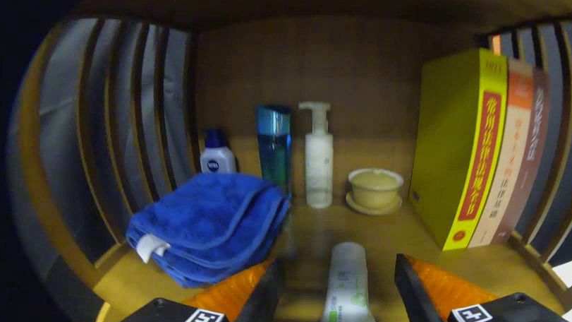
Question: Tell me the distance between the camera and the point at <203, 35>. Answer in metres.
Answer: 0.355 m

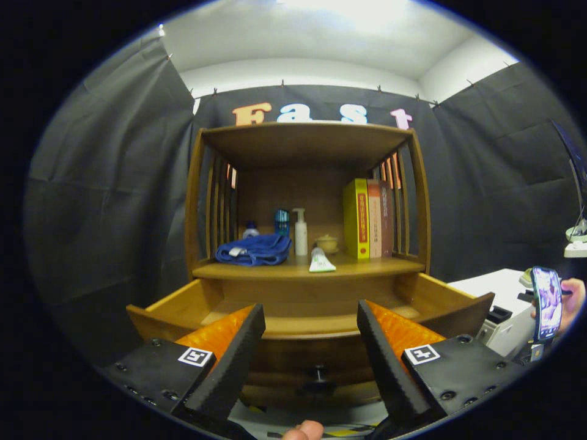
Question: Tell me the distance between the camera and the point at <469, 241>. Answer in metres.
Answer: 0.943 m

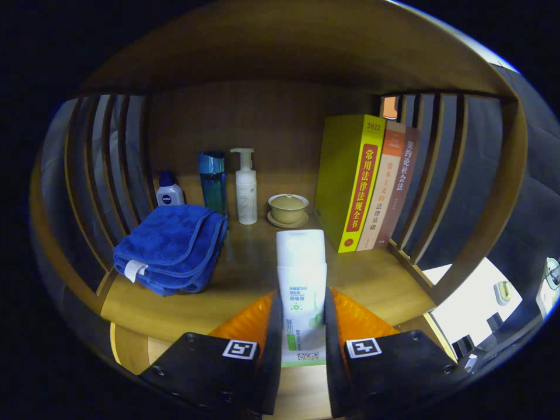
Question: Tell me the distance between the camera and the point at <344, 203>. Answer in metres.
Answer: 0.298 m

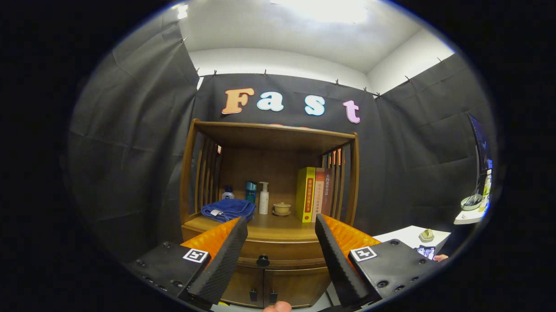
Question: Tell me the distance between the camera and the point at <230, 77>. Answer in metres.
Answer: 1.435 m

